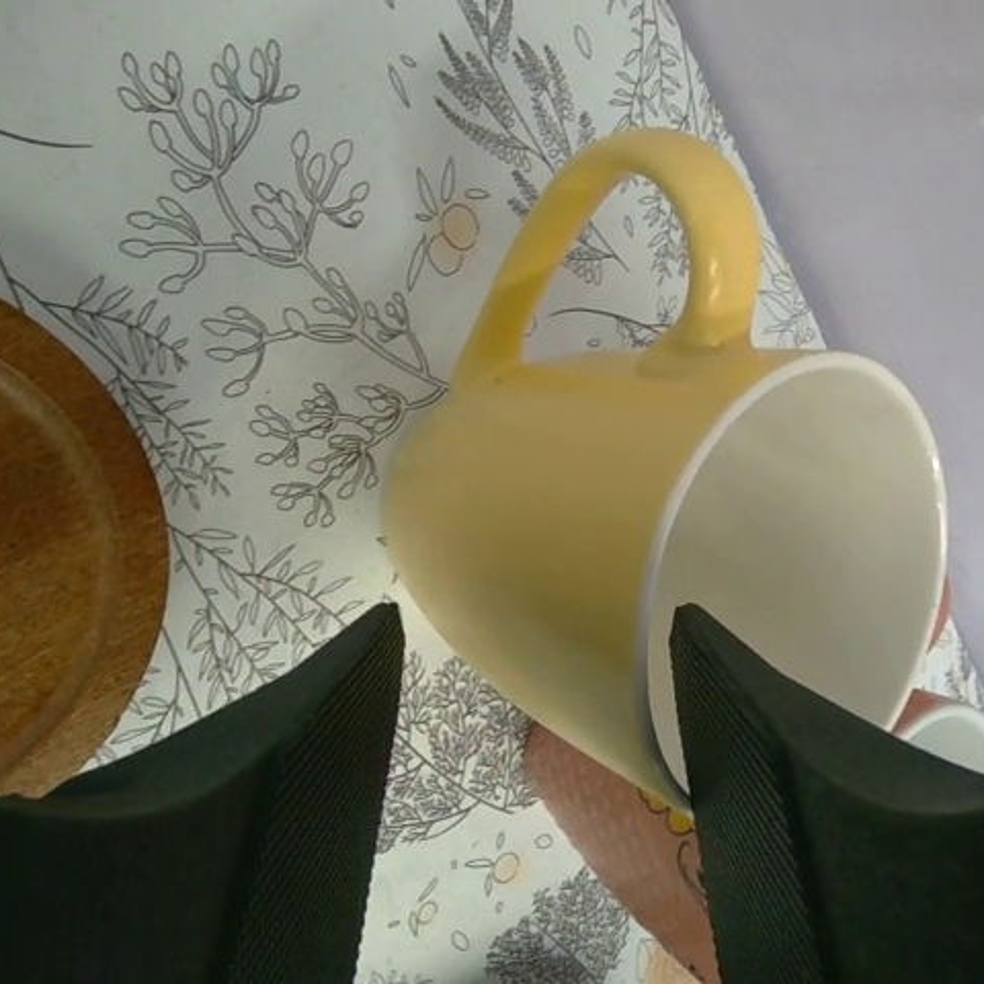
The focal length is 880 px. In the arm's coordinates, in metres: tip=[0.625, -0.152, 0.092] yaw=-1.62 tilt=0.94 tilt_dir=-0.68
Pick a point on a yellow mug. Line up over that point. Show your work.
Yellow mug: at (583, 515)
Where the gripper would land: (536, 611)
Offset right in the picture ≈ -0.003 m
Offset up in the picture ≈ 0.019 m
Picture right, in the arm's axes = (cos(yaw), sin(yaw)) = (cos(-1.62), sin(-1.62)) = (-0.049, -0.999)
Picture up, in the arm's axes = (-sin(yaw), cos(yaw)) = (0.999, -0.049)
Move = offset right * picture right + offset up * picture up = -0.003 * (-0.049, -0.999) + 0.019 * (0.999, -0.049) = (0.019, 0.002) m
New position = tip + move = (0.625, -0.152) + (0.019, 0.002) = (0.644, -0.150) m
Length of the move = sqrt(0.019^2 + 0.002^2) = 0.019 m
Lined up to begin with (within 0.02 m)? 0.019 < 0.02, so yes
